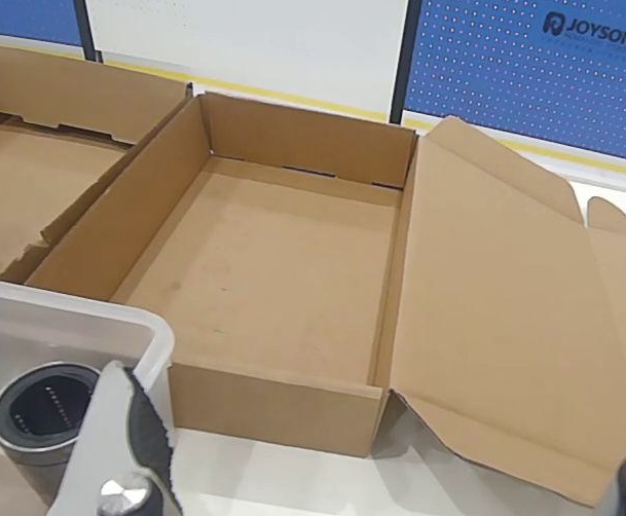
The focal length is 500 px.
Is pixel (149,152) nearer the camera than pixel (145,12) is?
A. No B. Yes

B

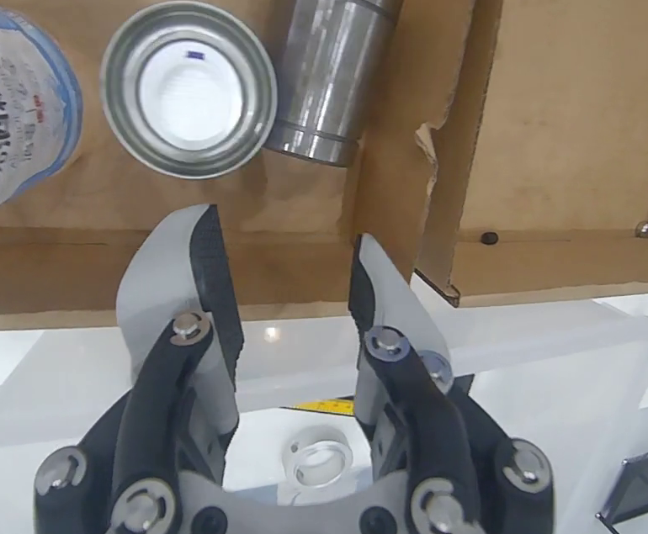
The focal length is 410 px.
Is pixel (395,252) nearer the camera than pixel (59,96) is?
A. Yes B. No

B

